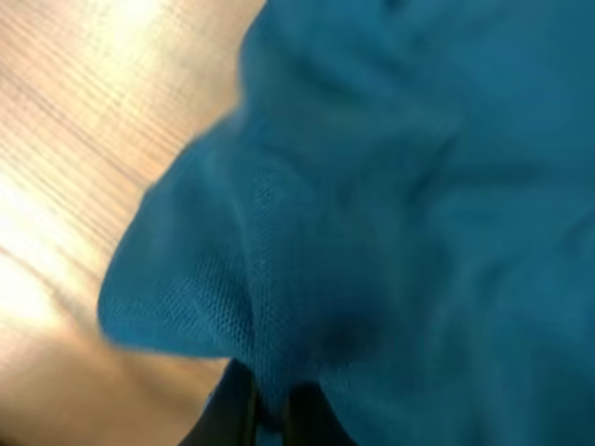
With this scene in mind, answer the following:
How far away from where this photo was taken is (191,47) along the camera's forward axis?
226 mm

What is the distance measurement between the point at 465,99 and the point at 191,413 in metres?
0.265

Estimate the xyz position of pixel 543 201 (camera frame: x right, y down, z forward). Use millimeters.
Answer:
(148, -13, 250)

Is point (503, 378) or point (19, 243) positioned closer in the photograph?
point (19, 243)

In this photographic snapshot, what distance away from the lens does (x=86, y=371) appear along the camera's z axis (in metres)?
0.256

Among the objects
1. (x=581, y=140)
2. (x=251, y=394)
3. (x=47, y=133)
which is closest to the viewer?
(x=251, y=394)

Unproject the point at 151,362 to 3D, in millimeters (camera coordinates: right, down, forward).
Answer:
(-96, 92, 259)

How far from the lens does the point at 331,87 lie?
22.3 centimetres

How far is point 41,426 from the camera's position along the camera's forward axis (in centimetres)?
26.1

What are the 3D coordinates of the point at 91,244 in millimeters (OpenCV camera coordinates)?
(-128, 13, 242)

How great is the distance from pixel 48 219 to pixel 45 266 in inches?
1.20

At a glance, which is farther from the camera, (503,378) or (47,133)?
(503,378)

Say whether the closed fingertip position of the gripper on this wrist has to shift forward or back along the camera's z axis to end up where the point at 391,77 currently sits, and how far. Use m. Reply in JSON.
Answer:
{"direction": "forward", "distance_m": 0.132}

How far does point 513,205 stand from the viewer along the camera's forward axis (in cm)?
24.9

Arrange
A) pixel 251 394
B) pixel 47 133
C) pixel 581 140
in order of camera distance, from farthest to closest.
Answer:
pixel 581 140 > pixel 47 133 > pixel 251 394

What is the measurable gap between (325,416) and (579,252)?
255 millimetres

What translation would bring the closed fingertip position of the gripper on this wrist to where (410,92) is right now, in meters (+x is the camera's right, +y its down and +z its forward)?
(0.070, -0.108, 0.135)

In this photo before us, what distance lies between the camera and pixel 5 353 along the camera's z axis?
0.250 metres

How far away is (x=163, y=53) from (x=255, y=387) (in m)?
0.210

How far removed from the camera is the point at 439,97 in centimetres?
23.5

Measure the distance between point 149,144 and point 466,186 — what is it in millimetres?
190

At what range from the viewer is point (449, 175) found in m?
0.243

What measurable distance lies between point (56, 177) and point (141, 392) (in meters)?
0.149

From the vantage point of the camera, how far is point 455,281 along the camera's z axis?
0.249 metres

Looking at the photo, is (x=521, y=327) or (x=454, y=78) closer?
(x=454, y=78)

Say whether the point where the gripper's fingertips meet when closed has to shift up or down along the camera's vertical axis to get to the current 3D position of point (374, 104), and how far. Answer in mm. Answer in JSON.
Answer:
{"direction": "up", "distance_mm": 100}

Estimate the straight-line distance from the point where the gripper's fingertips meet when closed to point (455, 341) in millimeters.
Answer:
191
